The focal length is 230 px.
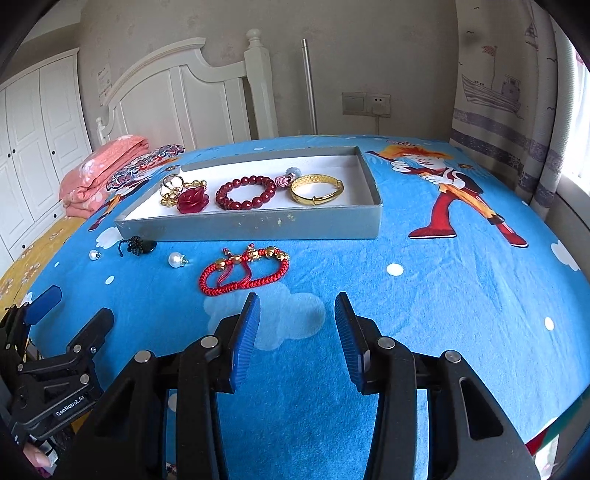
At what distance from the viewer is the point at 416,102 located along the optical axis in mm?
615

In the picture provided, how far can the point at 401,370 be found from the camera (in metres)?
0.058

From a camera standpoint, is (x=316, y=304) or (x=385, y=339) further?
(x=316, y=304)

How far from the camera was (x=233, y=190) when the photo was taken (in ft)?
0.951

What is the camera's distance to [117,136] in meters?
1.110

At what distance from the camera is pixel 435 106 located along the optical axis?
59.1 centimetres

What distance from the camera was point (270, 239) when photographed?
19.9 cm

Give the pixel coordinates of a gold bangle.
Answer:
[317,190]

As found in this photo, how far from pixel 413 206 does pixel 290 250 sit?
145mm

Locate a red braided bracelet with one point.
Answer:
(245, 271)

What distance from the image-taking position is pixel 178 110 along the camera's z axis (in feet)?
2.882

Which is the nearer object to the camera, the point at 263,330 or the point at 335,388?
the point at 335,388

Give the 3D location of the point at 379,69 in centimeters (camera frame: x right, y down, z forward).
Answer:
(29.3, -61.4, 58.7)

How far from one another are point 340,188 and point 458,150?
1.349ft

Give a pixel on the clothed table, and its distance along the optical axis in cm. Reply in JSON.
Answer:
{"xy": [443, 295], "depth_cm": 13.1}

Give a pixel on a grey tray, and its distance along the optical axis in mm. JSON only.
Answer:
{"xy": [251, 223], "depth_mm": 189}

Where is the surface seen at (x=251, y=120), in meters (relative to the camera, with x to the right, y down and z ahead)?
(-0.189, -0.514, 0.837)

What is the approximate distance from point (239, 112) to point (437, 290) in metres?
0.954

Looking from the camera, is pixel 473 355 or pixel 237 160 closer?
pixel 473 355

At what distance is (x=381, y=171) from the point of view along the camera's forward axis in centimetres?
30.2

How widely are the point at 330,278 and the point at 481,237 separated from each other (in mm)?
161

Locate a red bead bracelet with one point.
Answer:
[245, 192]
